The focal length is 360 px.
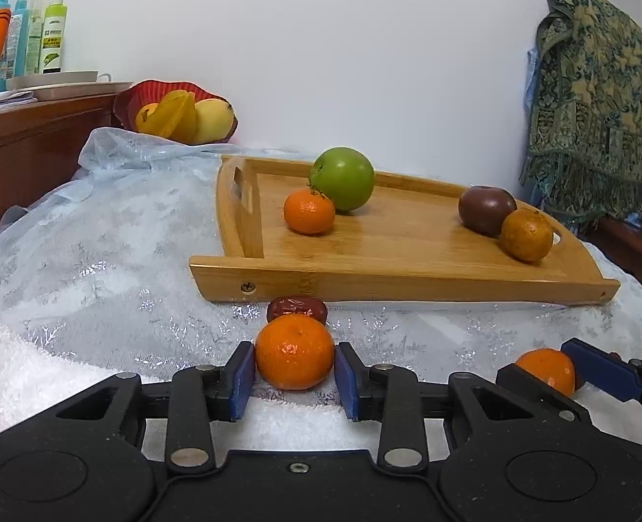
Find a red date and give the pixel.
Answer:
(296, 306)

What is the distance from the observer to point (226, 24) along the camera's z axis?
614 mm

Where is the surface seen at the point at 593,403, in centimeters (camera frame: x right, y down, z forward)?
(17.7, 9.0, 17.1)

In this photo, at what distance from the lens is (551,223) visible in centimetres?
36.3

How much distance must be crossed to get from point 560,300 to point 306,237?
8.76 inches

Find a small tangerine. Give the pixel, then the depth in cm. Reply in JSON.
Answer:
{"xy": [309, 210], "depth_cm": 27.1}

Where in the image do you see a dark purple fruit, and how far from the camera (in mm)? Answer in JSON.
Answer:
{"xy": [486, 209], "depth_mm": 343}

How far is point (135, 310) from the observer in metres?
0.184

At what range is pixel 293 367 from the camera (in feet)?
0.445

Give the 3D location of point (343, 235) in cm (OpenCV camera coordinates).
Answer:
(1.9, -2.1, 29.4)

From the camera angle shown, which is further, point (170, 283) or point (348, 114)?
point (348, 114)

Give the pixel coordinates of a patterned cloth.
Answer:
(602, 98)

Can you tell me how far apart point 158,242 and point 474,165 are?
79.4 cm

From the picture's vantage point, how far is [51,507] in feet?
0.116

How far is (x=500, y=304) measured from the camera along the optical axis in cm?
24.9

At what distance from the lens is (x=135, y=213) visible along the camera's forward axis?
295 millimetres

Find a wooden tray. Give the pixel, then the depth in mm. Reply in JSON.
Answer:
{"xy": [398, 269], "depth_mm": 214}

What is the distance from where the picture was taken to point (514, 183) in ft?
2.814

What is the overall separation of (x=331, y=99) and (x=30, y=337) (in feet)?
2.346

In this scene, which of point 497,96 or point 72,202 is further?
point 497,96

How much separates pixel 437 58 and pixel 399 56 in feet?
0.303

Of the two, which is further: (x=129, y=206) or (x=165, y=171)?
(x=165, y=171)

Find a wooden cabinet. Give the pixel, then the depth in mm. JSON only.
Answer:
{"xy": [8, 151], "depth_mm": 267}
